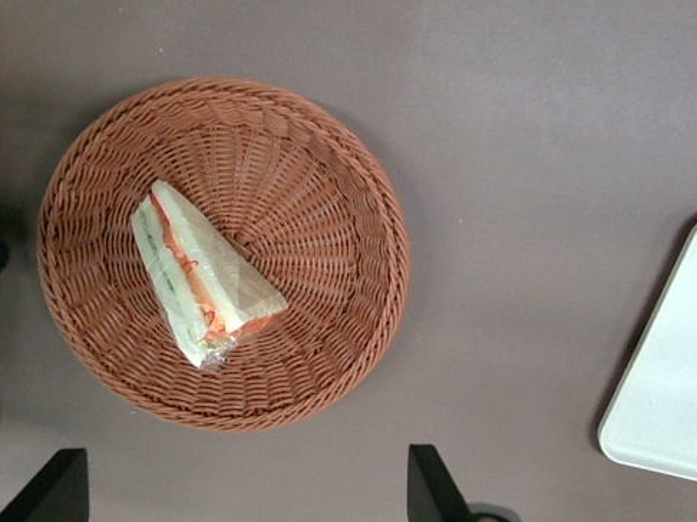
Estimate how far the basket at x=339, y=158 lies from pixel x=496, y=266 in the physical scene. (in inches) Digits only.
Answer: 7.1
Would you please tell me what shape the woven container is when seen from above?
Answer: It is round.
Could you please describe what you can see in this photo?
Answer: A wrapped sandwich lies in a reddish-brown woven basket, seen from above. Part of a white object with a rounded corner shows at the right edge. Two dark gripper fingers are visible along the bottom edge.
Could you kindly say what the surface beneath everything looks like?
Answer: It is a plain, smooth-looking grey surface with a few tiny pale specks.
which one closer to camera, the basket at x=339, y=158 or pixel x=293, y=458?
Answer: basket at x=339, y=158
I want to know how far the sandwich at x=204, y=278 is from pixel x=182, y=148. (in inches) Digits only.
Answer: 4.9
From this vantage point, how far off is pixel x=369, y=48? (in inches) Digits only.
Answer: 17.3
